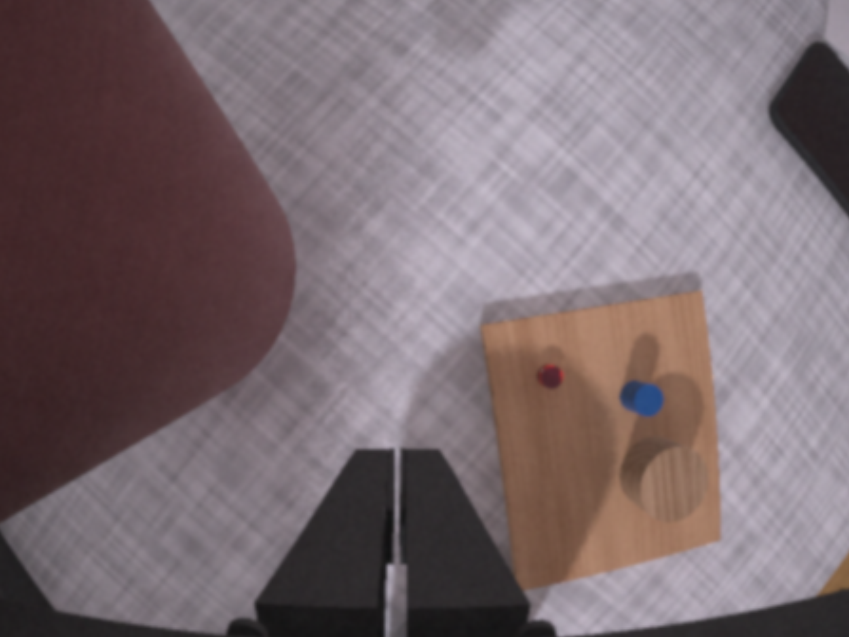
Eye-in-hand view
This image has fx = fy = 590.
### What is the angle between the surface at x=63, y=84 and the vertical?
1°

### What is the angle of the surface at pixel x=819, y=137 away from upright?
90°

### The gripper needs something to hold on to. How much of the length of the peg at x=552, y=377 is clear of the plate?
0.7 centimetres

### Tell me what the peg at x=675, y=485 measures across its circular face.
3.3 centimetres

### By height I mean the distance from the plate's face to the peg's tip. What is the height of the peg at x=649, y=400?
1.7 centimetres

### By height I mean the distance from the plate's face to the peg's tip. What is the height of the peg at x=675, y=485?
2.4 centimetres

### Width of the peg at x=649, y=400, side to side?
1.3 centimetres

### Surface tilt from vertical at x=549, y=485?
90°

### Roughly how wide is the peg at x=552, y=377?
1.0 centimetres

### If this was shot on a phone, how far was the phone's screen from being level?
3°

